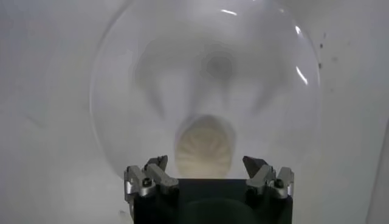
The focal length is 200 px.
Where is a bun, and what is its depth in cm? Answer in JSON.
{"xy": [205, 146], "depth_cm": 29.3}
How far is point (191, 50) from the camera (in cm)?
27.5
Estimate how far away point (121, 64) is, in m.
0.253
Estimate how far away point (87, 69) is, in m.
0.265
